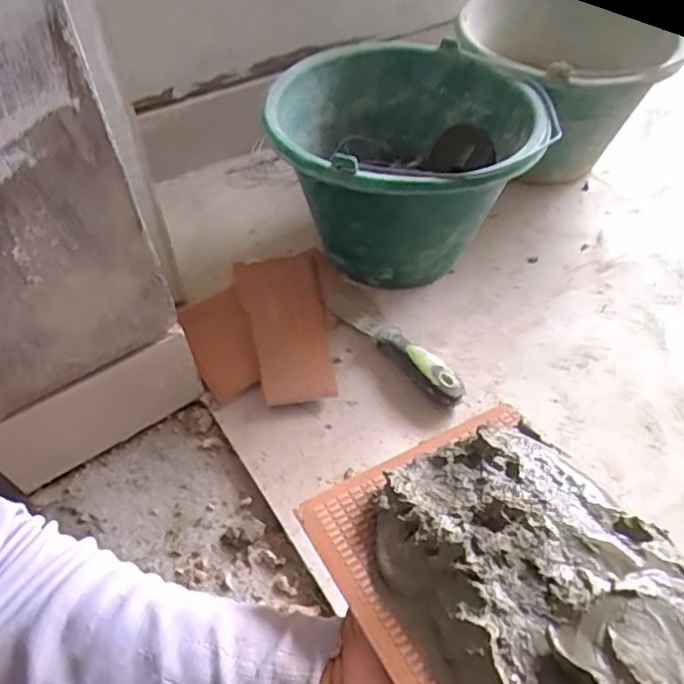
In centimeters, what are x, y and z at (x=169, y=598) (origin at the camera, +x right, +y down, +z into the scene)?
(-8.2, 12.3, 27.3)

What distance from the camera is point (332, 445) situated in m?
0.515

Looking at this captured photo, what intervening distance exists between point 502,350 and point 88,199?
0.400 meters

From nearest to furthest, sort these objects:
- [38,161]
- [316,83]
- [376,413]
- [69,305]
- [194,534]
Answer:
[38,161]
[69,305]
[194,534]
[376,413]
[316,83]

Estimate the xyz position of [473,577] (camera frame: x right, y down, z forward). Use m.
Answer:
(0.053, 0.094, 0.229)

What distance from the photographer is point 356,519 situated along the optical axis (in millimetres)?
274

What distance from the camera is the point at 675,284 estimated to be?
2.095 feet

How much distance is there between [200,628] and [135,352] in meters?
0.255

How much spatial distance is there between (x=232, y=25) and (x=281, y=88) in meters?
0.200

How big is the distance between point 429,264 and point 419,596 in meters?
0.400

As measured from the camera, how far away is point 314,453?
20.08 inches

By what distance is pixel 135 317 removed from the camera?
1.428 feet

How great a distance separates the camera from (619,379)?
0.554 m

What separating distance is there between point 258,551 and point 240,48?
56.9 cm

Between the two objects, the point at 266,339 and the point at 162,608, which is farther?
the point at 266,339

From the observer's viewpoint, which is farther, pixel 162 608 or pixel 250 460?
pixel 250 460

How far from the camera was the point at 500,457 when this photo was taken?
0.892 feet

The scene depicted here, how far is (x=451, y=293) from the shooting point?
0.627 m

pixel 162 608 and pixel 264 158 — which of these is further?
pixel 264 158

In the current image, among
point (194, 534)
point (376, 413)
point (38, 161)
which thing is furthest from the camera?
point (376, 413)

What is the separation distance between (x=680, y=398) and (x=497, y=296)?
19.9 cm

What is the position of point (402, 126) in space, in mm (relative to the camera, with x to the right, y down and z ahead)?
(69, -247, 656)

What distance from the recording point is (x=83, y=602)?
269 mm
